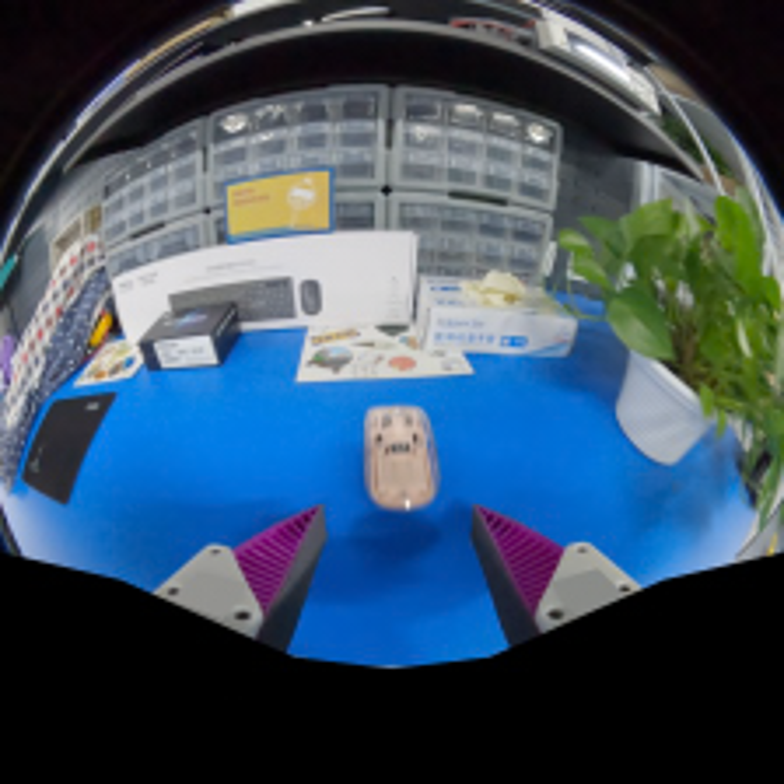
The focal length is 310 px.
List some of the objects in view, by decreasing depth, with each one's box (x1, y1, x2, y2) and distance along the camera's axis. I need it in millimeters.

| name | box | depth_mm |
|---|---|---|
| clear plastic drawer cabinet | [388, 192, 553, 287] | 441 |
| clear plastic drawer cabinet | [206, 192, 385, 245] | 398 |
| illustrated paper card | [298, 326, 472, 382] | 396 |
| small black box | [140, 304, 238, 371] | 334 |
| illustrated paper card | [224, 168, 332, 242] | 326 |
| beige computer mouse | [364, 406, 438, 511] | 242 |

